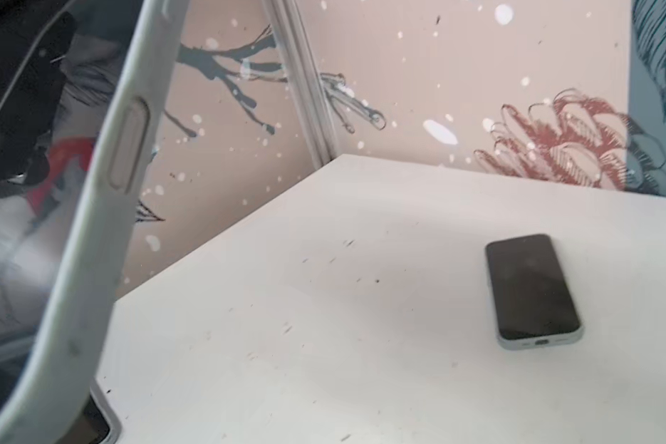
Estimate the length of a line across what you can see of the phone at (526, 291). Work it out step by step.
Actual size: about 7.0 cm
Opposite edges: (492, 297), (567, 286)
Apparent size = sqrt((567 - 492)^2 + (297 - 286)^2) = 76 px
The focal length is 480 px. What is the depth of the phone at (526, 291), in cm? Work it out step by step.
Depth = focal length * actual size / apparent size = 480 * 7.0 / 76 = 44.2 cm
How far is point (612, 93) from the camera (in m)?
0.562
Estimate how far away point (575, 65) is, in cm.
57.5
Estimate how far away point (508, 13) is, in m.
0.601
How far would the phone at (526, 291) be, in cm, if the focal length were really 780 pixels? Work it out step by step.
Depth = focal length * actual size / apparent size = 780 * 7.0 / 76 = 71.8 cm
